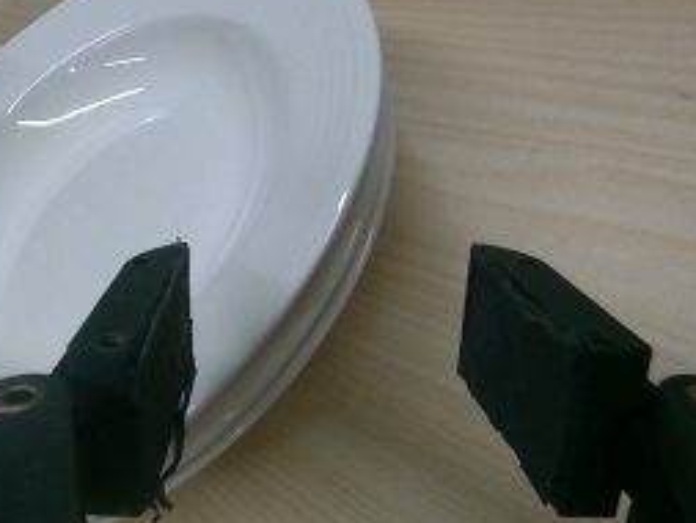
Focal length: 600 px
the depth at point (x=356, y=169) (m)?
around 0.142 m

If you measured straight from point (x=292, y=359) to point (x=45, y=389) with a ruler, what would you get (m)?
around 0.073 m

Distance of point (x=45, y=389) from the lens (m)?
around 0.067 m

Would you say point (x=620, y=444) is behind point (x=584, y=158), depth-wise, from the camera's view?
no

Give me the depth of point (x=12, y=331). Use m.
around 0.199 m

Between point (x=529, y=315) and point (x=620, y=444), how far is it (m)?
around 0.019 m

